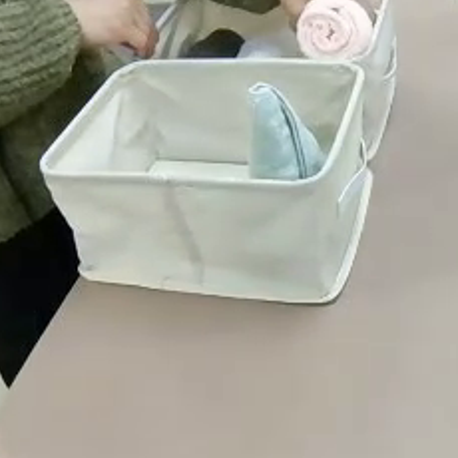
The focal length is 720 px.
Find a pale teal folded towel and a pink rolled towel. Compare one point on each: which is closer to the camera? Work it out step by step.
Pale teal folded towel: at (279, 132), depth ≈ 58.3 cm
Pink rolled towel: at (339, 28), depth ≈ 75.1 cm
Comparison: 58.3 < 75.1
Closer to the camera: pale teal folded towel
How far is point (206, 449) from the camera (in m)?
0.574
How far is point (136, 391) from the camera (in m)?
0.622
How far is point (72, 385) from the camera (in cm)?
63.1
